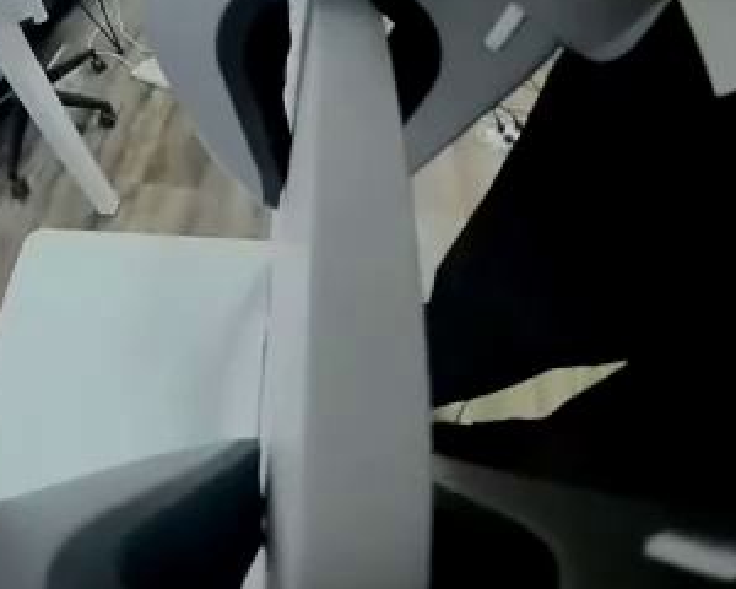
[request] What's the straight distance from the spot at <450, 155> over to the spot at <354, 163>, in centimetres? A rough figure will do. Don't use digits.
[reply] One hundred twenty-three centimetres.
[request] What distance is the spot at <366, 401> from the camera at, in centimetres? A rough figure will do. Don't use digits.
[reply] Five centimetres.
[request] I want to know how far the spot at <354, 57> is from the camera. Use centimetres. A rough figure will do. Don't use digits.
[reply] Seven centimetres.
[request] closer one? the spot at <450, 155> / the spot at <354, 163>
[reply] The spot at <354, 163>.
